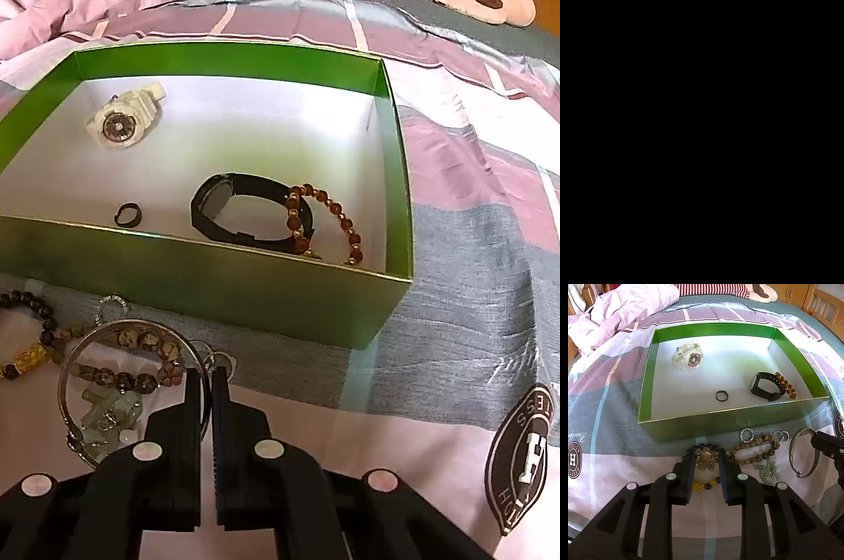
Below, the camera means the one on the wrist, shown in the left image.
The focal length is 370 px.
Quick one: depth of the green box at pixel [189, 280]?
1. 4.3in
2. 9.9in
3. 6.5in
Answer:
3
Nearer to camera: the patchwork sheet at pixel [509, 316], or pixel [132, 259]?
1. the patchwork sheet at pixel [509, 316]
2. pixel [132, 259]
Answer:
2
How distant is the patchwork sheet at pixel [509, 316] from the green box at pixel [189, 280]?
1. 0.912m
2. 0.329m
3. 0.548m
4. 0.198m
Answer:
4
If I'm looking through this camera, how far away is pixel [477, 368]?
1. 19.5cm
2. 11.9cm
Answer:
1
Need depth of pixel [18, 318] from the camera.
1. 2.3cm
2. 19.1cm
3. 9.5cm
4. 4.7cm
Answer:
2
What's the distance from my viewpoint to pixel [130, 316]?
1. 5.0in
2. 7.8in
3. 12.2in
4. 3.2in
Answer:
2
